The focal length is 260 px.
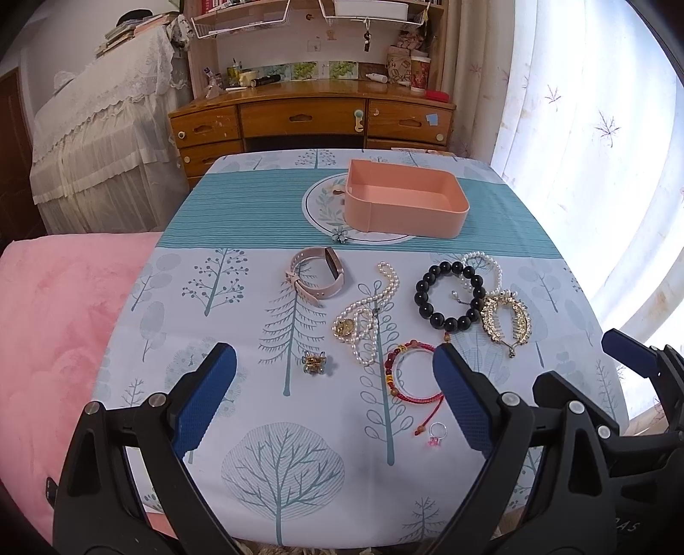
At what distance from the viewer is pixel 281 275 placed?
1.000 feet

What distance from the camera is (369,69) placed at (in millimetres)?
1128

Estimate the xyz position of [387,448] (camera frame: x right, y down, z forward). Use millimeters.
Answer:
(43, 148, 176)

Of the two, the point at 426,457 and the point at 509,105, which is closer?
the point at 426,457

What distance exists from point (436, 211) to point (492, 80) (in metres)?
0.735

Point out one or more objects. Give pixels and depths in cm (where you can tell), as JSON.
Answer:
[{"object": "black bead bracelet", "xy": [449, 294]}, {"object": "curtained window", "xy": [598, 128]}, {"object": "pink watch", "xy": [318, 277], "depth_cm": 30.2}, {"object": "gold hair comb", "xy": [506, 320], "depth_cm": 25.5}, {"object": "patterned cloth", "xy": [239, 222], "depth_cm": 37.6}, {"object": "pink bed", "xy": [55, 320]}]

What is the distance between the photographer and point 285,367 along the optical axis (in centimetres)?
22.8

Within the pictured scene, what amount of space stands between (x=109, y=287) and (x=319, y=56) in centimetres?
143.0

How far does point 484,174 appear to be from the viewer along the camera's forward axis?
51.1cm

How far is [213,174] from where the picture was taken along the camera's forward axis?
0.495 m

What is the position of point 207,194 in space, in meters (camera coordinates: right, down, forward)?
(-0.239, -0.139, 0.438)

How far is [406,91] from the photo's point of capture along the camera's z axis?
92.3cm

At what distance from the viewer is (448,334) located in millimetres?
245

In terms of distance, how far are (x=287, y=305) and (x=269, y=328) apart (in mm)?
33

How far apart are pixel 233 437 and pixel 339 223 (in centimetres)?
29.9

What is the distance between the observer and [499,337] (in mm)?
237

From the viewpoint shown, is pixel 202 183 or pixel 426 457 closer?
pixel 426 457
